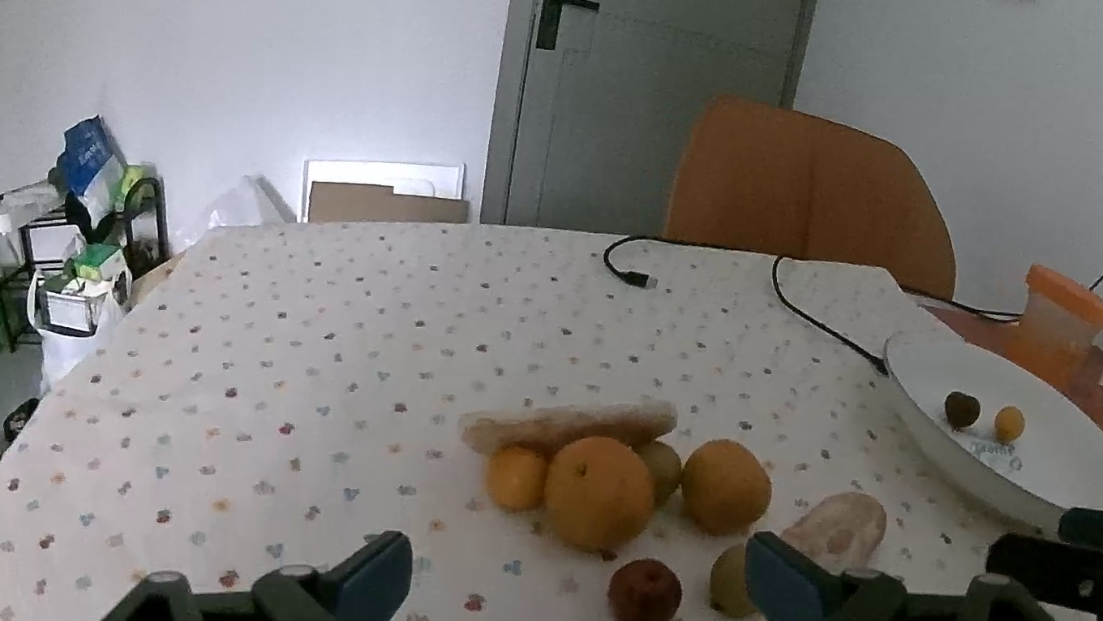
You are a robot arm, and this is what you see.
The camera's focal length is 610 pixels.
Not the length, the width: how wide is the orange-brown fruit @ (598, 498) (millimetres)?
About 40 mm
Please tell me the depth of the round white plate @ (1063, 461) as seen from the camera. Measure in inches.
About 12.8 in
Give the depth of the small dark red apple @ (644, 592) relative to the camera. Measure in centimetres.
About 19.2 cm
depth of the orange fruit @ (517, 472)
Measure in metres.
About 0.228 m
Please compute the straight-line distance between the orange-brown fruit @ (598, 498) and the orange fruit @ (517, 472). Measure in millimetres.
About 36 mm
